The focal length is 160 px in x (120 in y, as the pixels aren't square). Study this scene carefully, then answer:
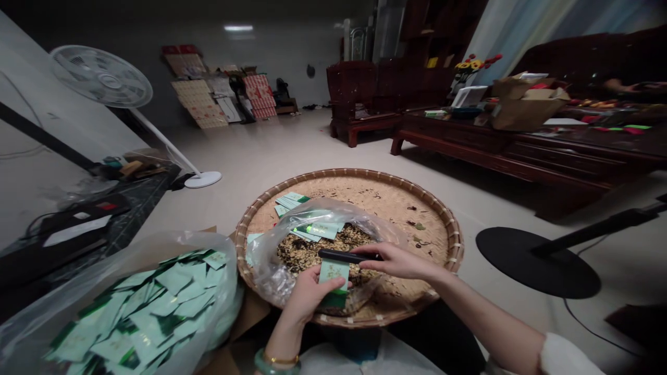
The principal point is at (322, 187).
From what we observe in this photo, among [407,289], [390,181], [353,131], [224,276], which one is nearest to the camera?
[224,276]

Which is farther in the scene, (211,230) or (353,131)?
(353,131)

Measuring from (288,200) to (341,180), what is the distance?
0.278 meters

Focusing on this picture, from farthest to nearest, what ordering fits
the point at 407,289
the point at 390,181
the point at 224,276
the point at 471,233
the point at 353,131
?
the point at 353,131
the point at 471,233
the point at 390,181
the point at 407,289
the point at 224,276

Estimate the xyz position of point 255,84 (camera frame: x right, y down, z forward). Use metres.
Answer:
(-1.654, -3.379, 4.017)

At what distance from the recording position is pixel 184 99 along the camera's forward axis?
11.349 ft

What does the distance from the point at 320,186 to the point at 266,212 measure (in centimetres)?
28.5

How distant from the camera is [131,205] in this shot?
1348mm

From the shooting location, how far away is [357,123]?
1858 millimetres

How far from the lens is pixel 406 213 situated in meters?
0.577

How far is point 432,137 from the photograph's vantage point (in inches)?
55.38

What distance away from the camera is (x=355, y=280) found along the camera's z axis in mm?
378

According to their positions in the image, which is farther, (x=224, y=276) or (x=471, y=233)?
(x=471, y=233)

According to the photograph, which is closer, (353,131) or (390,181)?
(390,181)

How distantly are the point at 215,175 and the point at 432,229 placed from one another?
6.579 feet

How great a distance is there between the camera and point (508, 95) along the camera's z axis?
0.879 metres

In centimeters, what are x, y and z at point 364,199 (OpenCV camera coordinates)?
(17.1, 6.8, 65.6)

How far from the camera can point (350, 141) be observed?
6.699ft

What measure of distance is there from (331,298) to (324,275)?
51mm

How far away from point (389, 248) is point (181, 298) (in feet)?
1.677

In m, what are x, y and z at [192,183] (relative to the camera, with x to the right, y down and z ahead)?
(-1.365, -0.046, 1.704)

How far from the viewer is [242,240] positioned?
1.701ft

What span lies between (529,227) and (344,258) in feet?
4.628
